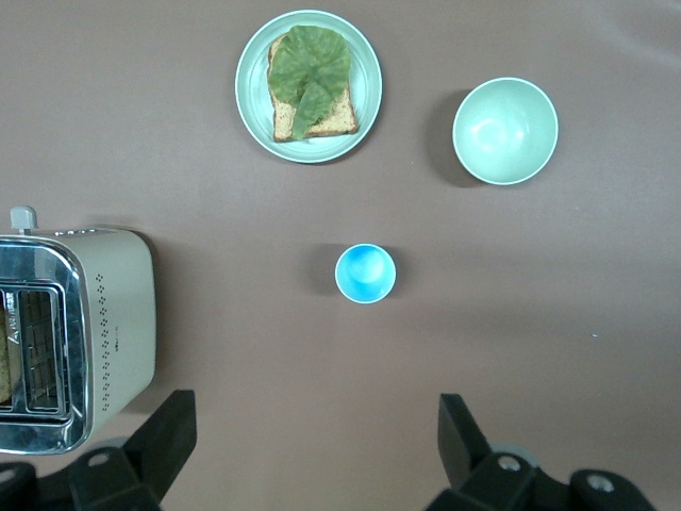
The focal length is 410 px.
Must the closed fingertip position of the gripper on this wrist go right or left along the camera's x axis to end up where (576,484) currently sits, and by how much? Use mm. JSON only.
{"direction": "right", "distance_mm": 65}

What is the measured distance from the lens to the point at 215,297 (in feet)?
2.046

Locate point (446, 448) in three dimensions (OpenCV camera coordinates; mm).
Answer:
(34, 63, 138)

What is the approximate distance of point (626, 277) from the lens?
604 mm

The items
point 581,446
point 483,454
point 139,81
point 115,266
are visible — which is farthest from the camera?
point 581,446

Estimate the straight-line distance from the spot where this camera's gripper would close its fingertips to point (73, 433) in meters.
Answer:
0.449

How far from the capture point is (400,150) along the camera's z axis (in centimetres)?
58.9

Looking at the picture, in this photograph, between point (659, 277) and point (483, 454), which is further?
point (659, 277)

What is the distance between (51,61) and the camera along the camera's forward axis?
582mm

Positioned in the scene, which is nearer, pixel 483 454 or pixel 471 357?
pixel 483 454

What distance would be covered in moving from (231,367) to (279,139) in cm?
35.0

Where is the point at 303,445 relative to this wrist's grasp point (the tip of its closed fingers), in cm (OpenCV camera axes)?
(-5.3, 23.1, 48.7)

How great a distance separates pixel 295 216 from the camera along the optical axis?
60.5cm

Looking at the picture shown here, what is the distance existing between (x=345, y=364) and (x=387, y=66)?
1.439 feet

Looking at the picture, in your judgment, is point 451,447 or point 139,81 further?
point 139,81

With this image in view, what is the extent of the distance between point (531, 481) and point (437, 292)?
524mm

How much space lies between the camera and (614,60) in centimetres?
56.6

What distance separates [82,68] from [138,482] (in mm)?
674

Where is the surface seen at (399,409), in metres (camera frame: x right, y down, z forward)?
(0.086, 0.232, 0.639)

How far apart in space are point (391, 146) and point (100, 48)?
434mm

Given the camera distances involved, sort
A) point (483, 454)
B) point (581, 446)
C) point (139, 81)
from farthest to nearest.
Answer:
point (581, 446) > point (139, 81) > point (483, 454)

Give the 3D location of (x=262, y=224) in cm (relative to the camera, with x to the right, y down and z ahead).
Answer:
(-12.0, -5.3, 60.8)

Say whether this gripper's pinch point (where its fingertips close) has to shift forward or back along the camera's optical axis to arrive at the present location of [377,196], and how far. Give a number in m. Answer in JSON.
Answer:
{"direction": "forward", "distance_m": 0.434}

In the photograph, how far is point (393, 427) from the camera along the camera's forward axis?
0.643m

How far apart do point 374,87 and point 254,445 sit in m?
0.569

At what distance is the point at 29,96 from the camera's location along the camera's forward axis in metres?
0.589

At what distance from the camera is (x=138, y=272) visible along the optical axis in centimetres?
56.3
